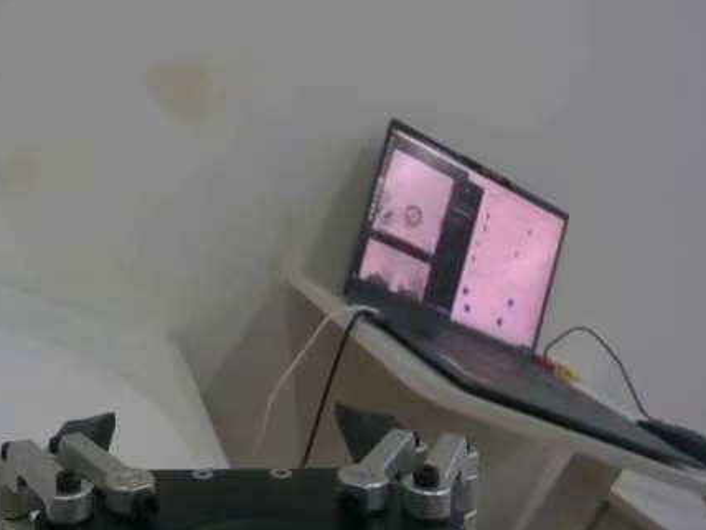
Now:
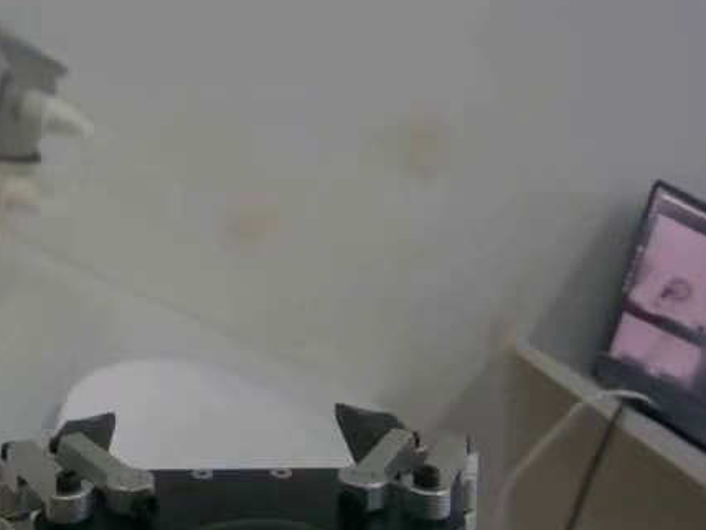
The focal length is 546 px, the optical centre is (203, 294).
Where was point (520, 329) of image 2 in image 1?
[292, 261]
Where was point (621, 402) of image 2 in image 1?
[355, 314]
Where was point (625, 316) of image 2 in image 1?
[371, 241]
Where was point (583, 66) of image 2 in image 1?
[327, 12]
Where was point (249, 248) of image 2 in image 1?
[23, 196]
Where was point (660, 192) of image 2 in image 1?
[395, 129]
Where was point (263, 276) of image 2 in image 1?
[41, 225]
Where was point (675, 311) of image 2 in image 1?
[410, 234]
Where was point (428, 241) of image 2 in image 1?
[202, 182]
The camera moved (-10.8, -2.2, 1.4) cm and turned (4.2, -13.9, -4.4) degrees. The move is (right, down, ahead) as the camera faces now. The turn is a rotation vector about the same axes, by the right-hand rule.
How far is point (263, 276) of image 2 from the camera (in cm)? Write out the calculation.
In image 1: (41, 225)
Lens distortion: small
Corrected for the turn = (41, 225) rotated by (-4.2, 13.9, 4.4) degrees = (182, 261)
Shift in x = 182 - 263 = -81 px
Pixels from centre = 182 - 203 = -21 px
Depth = (focal length * move right - pixels from centre * move ahead) / shift = (546 * (-10.8) - (-21) * 1.4) / (-81) = (-5896.8 - (-29.4)) / (-81) = -5867.4 / (-81) = 72.4 cm
